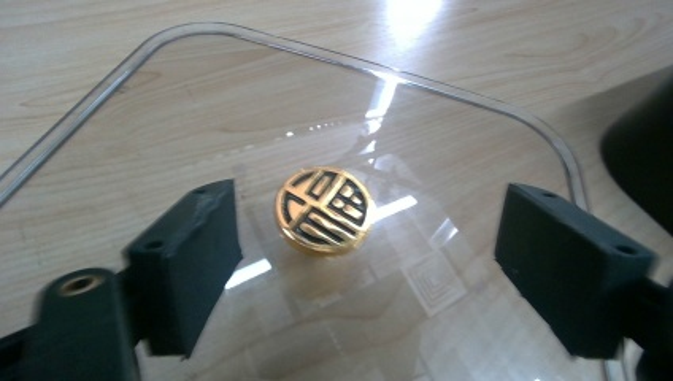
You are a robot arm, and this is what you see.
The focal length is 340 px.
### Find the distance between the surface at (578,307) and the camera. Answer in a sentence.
The range from the camera to the surface at (578,307) is 70 millimeters.

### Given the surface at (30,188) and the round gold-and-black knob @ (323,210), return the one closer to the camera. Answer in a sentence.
Of the surface at (30,188) and the round gold-and-black knob @ (323,210), the camera is closer to the round gold-and-black knob @ (323,210).

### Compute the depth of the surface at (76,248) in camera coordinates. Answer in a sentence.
From the viewpoint of this photo, the surface at (76,248) is 126 millimeters away.

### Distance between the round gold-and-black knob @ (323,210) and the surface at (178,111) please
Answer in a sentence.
As the crow flies, the round gold-and-black knob @ (323,210) to the surface at (178,111) is 103 millimeters.

